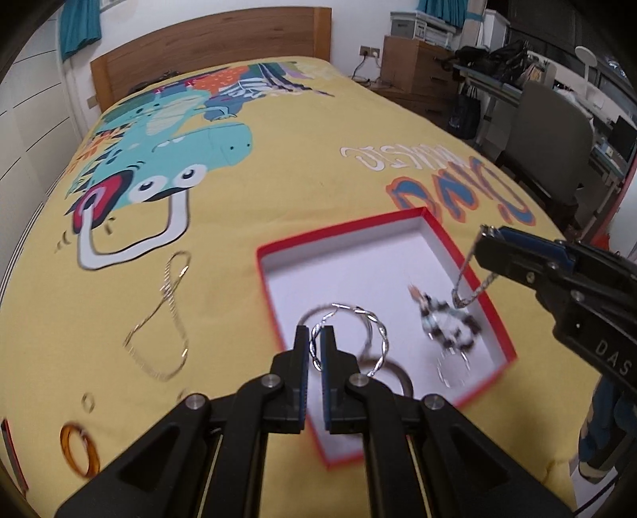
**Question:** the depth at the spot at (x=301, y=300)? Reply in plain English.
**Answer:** It's 24.2 cm away.

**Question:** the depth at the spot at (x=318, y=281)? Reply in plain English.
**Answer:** It's 25.4 cm away.

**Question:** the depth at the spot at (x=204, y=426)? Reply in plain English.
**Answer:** It's 5.7 cm away.

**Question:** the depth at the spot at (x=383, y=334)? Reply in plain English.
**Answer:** It's 22.2 cm away.

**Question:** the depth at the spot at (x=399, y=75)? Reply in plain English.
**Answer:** It's 125.1 cm away.

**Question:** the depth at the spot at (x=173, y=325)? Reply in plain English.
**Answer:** It's 22.0 cm away.

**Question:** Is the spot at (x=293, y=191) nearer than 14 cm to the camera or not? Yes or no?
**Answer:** no

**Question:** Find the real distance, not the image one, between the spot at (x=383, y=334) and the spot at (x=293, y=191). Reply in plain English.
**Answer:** 23.0 cm or so.

